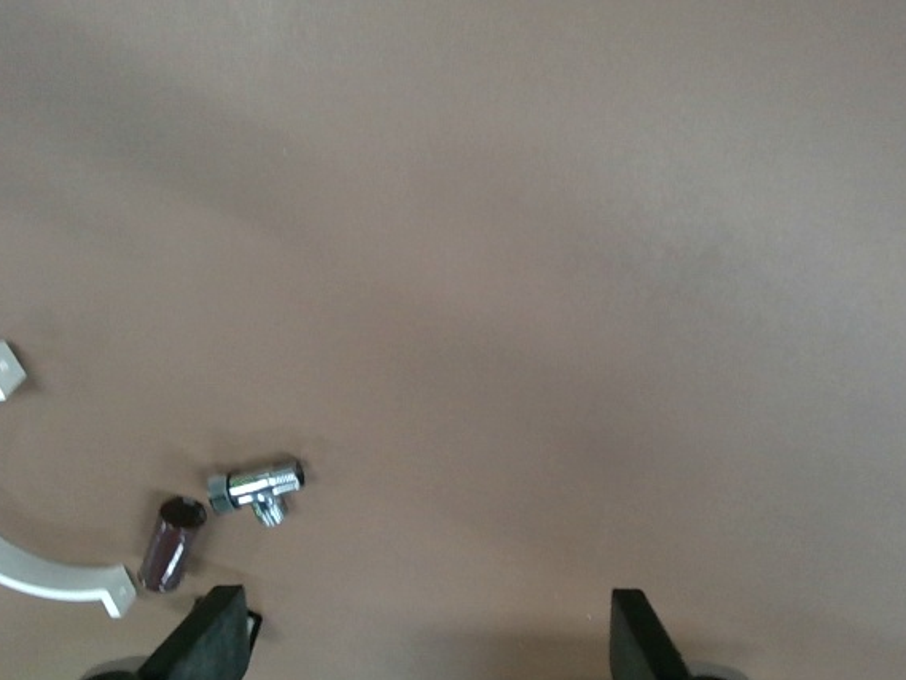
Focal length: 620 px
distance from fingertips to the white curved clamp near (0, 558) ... 15.5 in
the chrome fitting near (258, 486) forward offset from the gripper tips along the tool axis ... 8.8 in
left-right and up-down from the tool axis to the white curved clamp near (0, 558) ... Left 11.9 in / down 2.9 in
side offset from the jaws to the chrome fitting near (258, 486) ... Left 4.8 in
